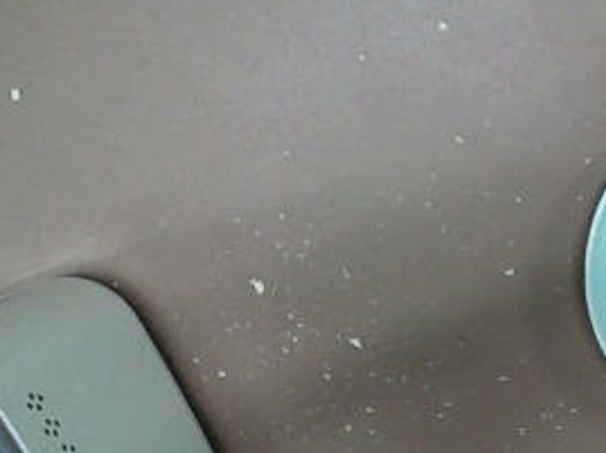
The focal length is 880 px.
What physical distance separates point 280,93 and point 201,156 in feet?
0.19

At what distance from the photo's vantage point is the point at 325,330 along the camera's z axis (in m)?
0.51

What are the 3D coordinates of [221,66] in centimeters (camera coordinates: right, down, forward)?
(-4.4, -8.9, 49.6)

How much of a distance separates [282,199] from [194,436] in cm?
14.4

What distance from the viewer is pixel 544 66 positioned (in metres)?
0.47

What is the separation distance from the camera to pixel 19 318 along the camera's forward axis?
434 millimetres

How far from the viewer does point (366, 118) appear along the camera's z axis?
0.49m

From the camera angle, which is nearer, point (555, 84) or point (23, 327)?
point (23, 327)

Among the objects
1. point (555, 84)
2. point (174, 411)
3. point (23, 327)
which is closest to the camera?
point (23, 327)

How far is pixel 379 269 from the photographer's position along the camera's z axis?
499 millimetres

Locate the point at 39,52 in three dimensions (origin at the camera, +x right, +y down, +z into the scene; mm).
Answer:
(-148, -98, 513)

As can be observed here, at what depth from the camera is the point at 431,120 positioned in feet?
1.58

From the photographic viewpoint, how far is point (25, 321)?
432 mm

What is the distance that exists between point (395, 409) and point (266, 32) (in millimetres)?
228

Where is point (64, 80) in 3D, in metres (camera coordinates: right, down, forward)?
(-0.134, -0.083, 0.513)

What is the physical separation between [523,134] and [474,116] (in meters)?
0.03

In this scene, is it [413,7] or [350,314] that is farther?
[350,314]

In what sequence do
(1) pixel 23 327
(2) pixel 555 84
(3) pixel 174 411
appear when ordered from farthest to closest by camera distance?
(3) pixel 174 411 > (2) pixel 555 84 > (1) pixel 23 327

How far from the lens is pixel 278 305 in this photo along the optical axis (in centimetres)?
51.3

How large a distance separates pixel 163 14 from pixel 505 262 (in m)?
0.24

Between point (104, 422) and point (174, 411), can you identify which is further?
point (174, 411)

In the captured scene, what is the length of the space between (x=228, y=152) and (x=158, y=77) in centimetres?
5.7

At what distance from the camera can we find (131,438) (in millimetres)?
441
